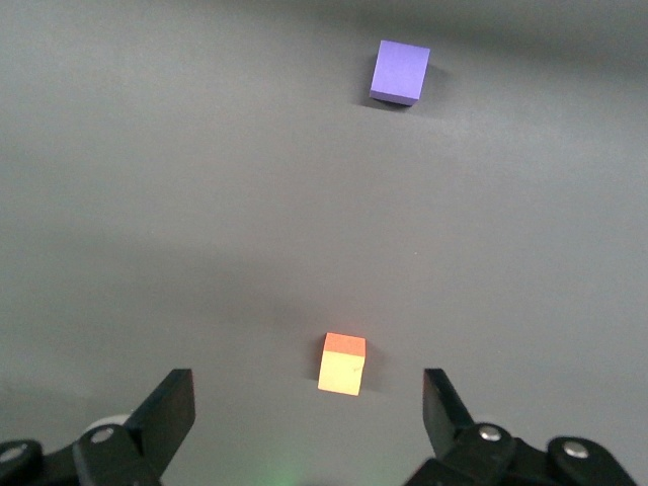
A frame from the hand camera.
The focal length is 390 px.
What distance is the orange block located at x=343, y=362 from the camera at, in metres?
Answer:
Around 0.562 metres.
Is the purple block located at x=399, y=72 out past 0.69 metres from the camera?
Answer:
no
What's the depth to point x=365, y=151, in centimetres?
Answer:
Somewhere near 55.5 centimetres.
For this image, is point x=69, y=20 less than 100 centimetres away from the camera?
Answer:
yes
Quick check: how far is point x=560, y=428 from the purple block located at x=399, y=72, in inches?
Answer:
That's roughly 23.3 inches.
